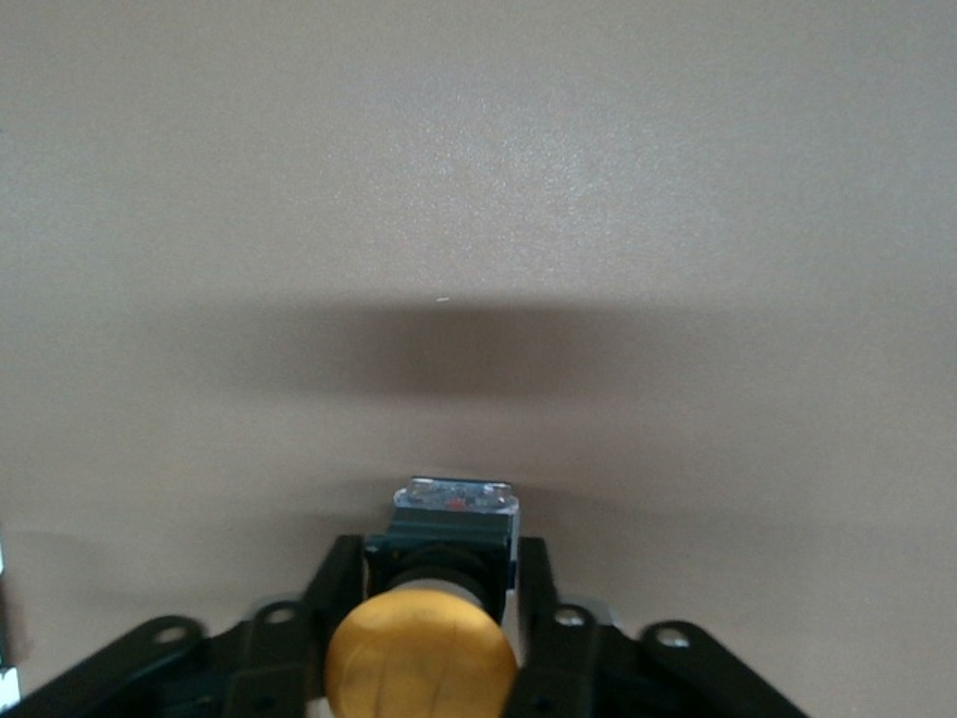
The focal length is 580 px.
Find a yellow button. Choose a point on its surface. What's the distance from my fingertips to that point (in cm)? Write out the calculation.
Where the fingertips would meet: pixel (444, 572), depth ~ 16.4 cm
Yellow button: pixel (416, 654), depth ~ 10.9 cm
Forward = object depth - fingertip depth = 10.9 - 16.4 = -5.5 cm
Right of the fingertips ~ -0.2 cm
Down from the fingertips ~ -0.4 cm
Total distance = sqrt(forward**2 + right**2 + down**2) = sqrt((-5.5)**2 + (-0.2)**2 + (-0.4)**2) = 5.5 cm
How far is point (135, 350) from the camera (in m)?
0.183
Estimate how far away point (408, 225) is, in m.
0.174
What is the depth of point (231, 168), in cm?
17.4
